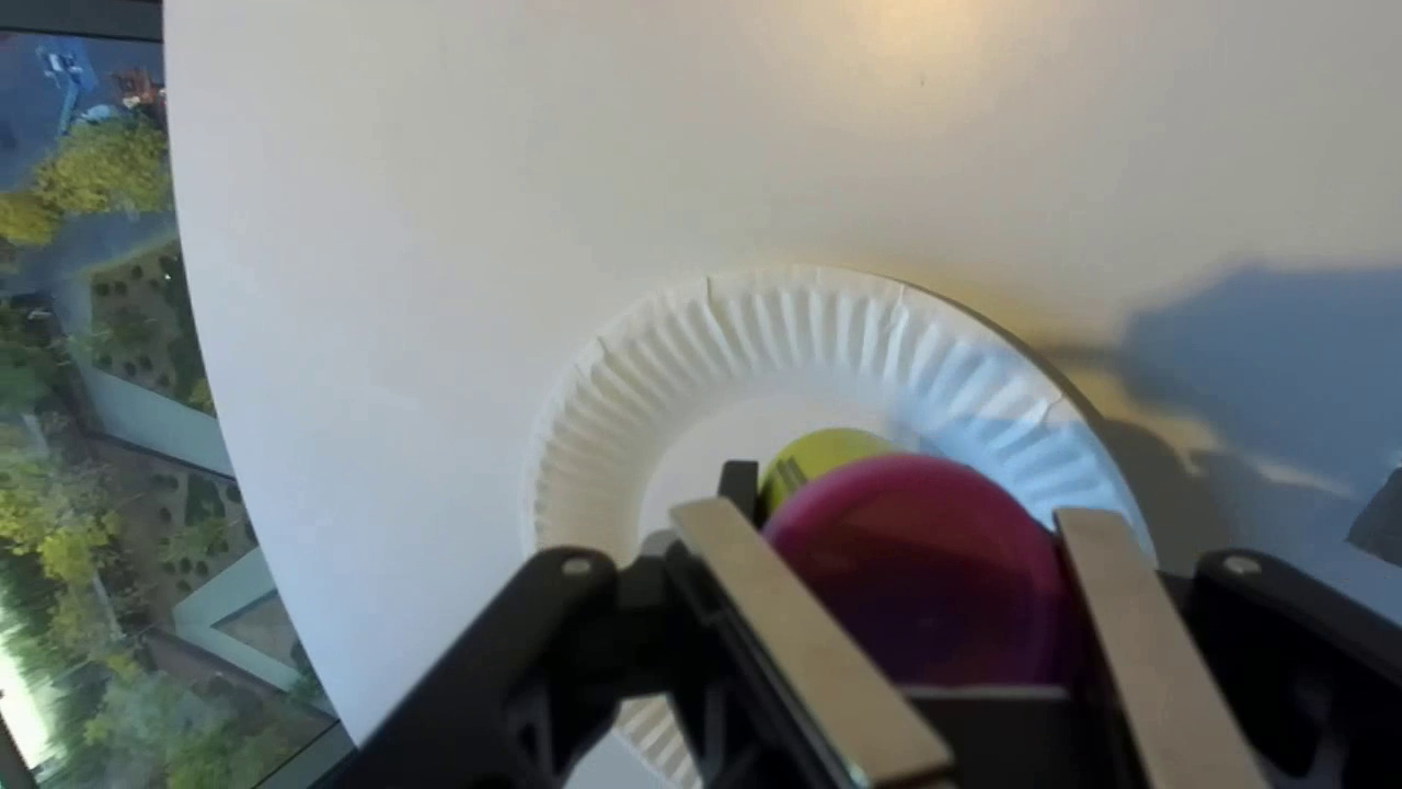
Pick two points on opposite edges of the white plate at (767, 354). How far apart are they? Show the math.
Actual size ≈ 18.1 cm
Edge pixels: (540, 418), (1079, 411)
Apparent size = sqrt((1079 - 540)^2 + (418 - 411)^2) = 539 px
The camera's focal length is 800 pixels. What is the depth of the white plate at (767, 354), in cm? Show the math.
Distance = focal length * actual size / apparent size = 800 * 18.1 / 539 = 26.9 cm
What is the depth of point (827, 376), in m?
0.261
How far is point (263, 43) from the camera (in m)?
0.331
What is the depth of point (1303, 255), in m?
0.198
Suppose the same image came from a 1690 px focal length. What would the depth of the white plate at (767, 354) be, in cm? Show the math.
Distance = focal length * actual size / apparent size = 1690 * 18.1 / 539 = 56.8 cm
